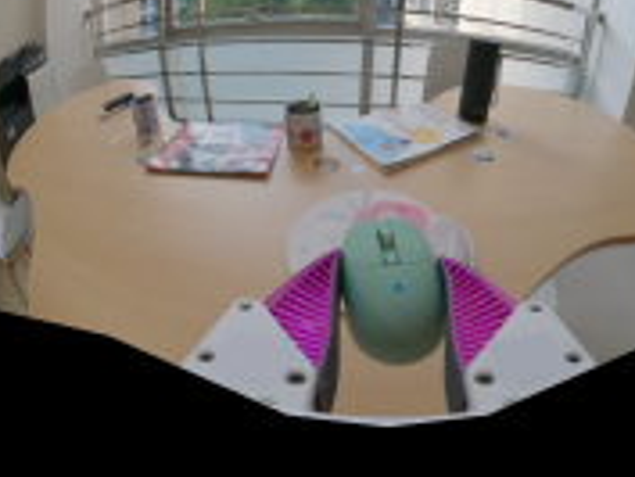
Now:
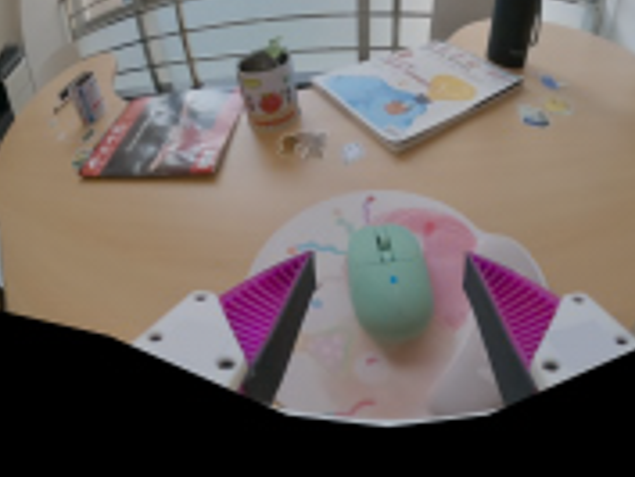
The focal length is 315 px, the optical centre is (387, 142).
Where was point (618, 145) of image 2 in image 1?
[550, 175]
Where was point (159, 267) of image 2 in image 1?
[226, 225]
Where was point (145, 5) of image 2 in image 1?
[169, 41]
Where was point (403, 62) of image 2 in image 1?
[395, 117]
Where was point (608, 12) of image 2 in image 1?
[589, 72]
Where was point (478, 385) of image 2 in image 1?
[424, 285]
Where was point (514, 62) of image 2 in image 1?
[477, 119]
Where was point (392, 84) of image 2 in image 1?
[386, 131]
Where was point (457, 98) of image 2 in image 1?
[429, 142]
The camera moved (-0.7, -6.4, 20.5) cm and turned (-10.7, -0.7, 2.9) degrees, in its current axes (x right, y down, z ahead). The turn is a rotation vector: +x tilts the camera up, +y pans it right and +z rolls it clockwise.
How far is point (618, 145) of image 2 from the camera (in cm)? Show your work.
In image 1: (550, 175)
Lens distortion: too large to triangulate
Depth by eye ≈ 38.3 cm
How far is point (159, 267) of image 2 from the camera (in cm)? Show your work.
In image 1: (226, 225)
Lens distortion: too large to triangulate
Depth by eye ≈ 22.3 cm
